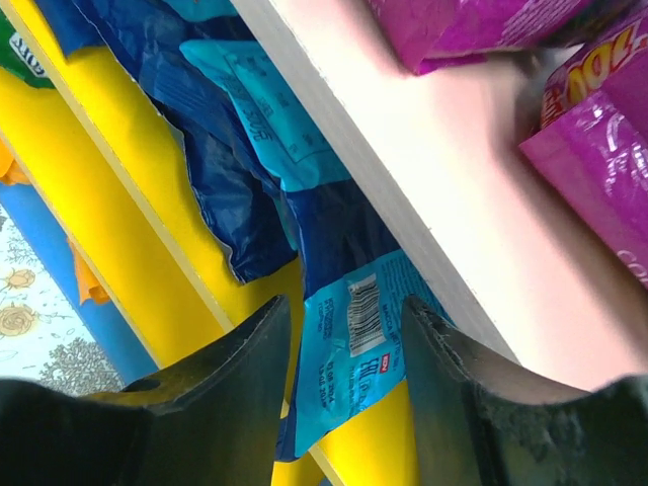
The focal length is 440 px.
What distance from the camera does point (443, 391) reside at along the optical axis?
7.9 cm

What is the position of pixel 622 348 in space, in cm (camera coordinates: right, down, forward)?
(9.4, 3.3, 13.2)

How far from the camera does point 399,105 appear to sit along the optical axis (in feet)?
0.394

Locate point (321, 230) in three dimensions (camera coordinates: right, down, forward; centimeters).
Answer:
(-0.1, -0.4, 15.2)

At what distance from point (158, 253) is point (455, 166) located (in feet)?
0.895

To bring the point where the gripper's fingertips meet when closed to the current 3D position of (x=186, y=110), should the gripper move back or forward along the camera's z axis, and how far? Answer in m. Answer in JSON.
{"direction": "forward", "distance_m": 0.037}

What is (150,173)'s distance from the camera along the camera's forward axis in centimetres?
21.6

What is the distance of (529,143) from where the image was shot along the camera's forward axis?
121 millimetres

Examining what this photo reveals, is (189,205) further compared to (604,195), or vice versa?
(189,205)

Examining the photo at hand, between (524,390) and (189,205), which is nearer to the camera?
(524,390)

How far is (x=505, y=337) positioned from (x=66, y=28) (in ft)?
0.754

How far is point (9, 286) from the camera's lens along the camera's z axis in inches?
16.05

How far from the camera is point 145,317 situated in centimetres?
31.8

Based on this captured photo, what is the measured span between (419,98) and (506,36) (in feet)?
0.103

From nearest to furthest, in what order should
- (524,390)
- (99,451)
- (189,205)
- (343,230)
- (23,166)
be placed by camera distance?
(99,451), (524,390), (343,230), (189,205), (23,166)

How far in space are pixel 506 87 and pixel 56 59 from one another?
0.205m

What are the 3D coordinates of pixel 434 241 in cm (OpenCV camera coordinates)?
(2.8, 0.0, 10.9)

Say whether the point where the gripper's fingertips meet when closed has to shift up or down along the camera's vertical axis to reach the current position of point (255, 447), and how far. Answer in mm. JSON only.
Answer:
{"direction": "down", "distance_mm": 22}

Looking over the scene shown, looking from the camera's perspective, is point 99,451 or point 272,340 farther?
point 272,340

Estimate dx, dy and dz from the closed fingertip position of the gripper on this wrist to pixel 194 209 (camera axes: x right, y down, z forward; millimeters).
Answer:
(-71, -37, 70)

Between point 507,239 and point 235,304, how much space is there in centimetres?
13.5

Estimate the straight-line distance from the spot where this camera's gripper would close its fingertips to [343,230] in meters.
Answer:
0.026

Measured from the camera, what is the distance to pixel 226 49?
16.9 cm

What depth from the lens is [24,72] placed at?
0.311m

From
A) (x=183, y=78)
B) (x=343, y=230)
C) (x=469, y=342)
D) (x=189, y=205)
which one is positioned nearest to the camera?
(x=469, y=342)

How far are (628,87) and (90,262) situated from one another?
326 mm

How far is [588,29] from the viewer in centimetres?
14.5
